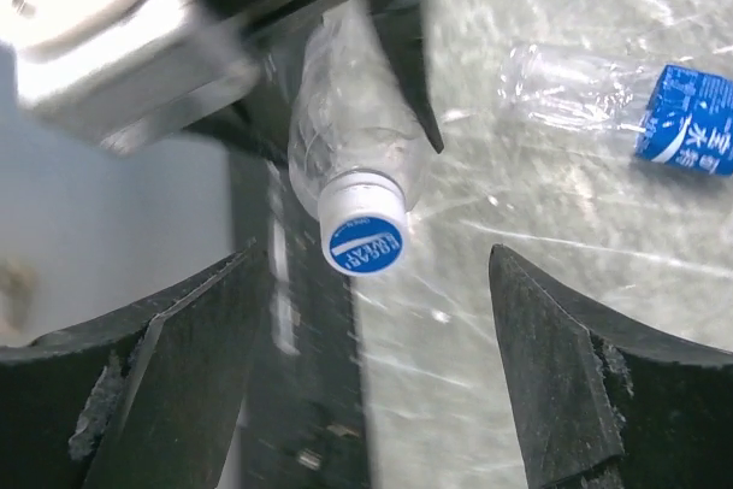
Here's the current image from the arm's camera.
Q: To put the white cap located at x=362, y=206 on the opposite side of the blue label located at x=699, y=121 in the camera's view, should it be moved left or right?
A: Right.
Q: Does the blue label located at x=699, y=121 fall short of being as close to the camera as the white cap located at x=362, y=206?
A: Yes.
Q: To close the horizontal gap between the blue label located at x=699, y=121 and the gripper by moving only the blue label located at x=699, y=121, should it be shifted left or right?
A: Left.
